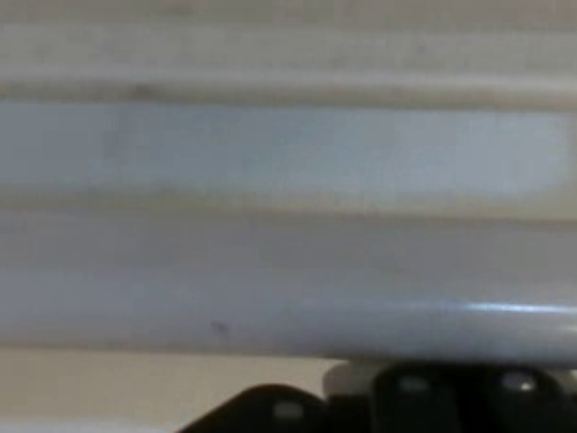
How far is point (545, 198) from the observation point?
0.309 m

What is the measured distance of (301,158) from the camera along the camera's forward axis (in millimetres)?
306

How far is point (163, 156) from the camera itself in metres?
0.305

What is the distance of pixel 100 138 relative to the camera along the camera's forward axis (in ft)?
1.001

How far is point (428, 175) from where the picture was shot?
0.307m

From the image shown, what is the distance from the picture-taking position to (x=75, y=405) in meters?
0.303

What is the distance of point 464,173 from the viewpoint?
1.010 ft

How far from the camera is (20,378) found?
303mm
